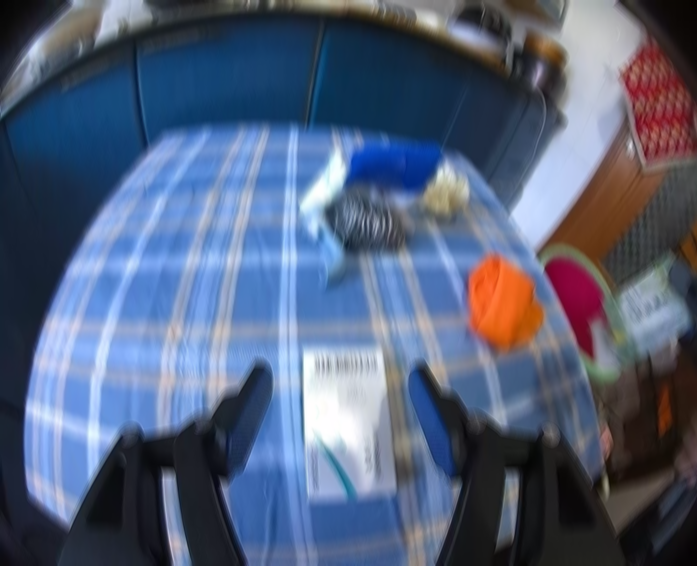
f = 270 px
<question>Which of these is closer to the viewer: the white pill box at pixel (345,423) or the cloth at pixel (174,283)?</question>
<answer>the white pill box</answer>
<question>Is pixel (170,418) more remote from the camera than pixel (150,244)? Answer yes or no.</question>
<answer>no</answer>
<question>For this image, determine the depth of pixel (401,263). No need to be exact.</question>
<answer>24 centimetres</answer>
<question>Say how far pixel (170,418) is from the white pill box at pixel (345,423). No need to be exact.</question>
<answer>11 centimetres</answer>
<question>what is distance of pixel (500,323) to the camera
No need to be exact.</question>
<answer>18 centimetres</answer>
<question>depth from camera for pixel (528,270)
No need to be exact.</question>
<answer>27 centimetres</answer>
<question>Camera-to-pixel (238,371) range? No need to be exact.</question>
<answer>16 centimetres</answer>
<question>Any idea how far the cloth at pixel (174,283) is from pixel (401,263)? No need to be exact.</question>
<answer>20 centimetres</answer>
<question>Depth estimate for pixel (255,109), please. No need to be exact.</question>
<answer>46 centimetres</answer>
